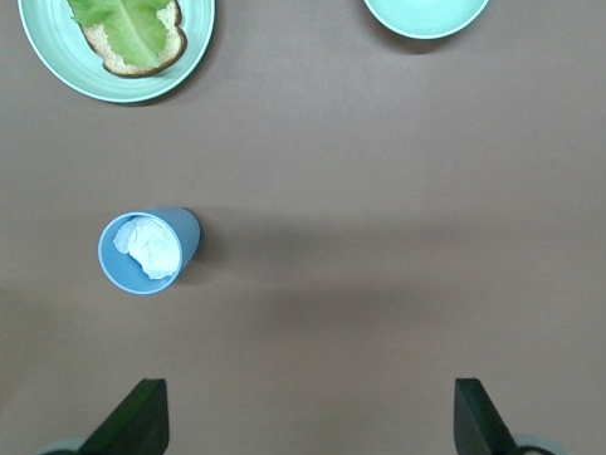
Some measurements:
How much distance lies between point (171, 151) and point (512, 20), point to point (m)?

0.399

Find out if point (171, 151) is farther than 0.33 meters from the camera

yes

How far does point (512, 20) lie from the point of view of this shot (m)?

0.494

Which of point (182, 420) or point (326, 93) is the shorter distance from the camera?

point (326, 93)

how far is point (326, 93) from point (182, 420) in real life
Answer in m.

0.431

